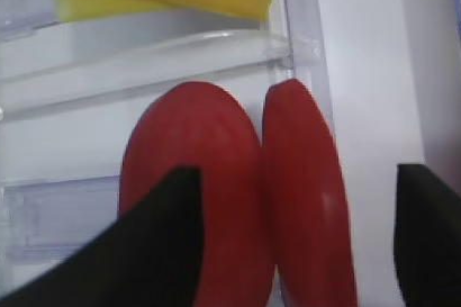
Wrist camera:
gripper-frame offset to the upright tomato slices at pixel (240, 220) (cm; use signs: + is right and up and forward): (-2, -4, +5)
